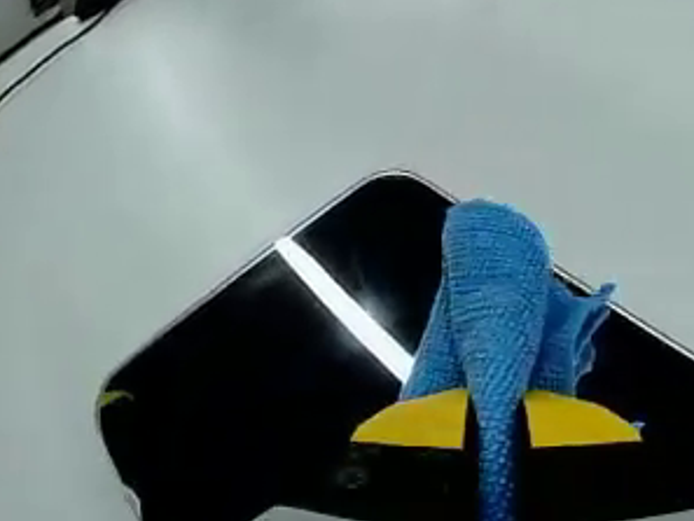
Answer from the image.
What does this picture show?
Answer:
A gripper with yellow parts is at a bunched-up blue cloth over a glossy black object with rounded corners on a pale surface.
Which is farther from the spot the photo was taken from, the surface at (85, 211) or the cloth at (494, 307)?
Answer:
the surface at (85, 211)
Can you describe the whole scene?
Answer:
A shiny black object with rounded corners and a thin light rim lies on a plain pale grey surface, with a bright white streak across it. A textured blue cloth is bunched up over it, by the yellow parts of a gripper at the bottom of the view. Some dark items are partly visible in the top left corner.
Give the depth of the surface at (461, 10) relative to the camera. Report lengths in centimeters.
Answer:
27.6 cm
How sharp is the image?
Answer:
Somewhat soft and low in detail
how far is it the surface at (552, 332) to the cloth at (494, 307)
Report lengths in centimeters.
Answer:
1.7 cm
